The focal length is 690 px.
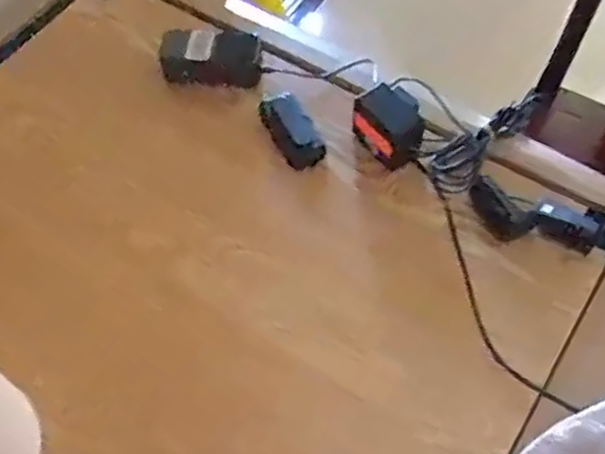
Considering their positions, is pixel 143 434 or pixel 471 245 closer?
pixel 143 434

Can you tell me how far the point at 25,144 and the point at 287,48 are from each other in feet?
1.224

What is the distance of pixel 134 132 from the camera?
2.898 feet

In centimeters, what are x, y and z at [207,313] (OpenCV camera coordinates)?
(-10.5, 9.3, 75.5)

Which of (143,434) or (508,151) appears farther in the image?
(508,151)

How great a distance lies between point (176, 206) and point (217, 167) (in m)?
0.074

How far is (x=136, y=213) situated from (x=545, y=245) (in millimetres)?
480

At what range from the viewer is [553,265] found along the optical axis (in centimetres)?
76.8

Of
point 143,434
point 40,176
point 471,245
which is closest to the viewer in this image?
point 143,434

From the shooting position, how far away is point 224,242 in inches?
31.05

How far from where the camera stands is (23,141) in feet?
2.883

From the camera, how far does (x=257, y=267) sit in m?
0.768

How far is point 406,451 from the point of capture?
0.685 metres

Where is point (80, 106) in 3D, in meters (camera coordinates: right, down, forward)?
(-0.299, -0.162, 0.902)

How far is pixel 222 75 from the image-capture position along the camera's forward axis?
883mm

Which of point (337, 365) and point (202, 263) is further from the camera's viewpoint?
point (202, 263)

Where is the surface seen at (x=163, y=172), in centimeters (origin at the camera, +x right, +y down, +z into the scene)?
(-17.8, -7.1, 86.5)

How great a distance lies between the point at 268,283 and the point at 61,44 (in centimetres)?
48.4

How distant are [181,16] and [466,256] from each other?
1.697 ft

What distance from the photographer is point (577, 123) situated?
135.8 cm

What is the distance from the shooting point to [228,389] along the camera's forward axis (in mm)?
708

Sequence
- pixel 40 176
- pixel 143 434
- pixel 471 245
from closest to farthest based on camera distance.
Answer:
pixel 143 434 < pixel 471 245 < pixel 40 176
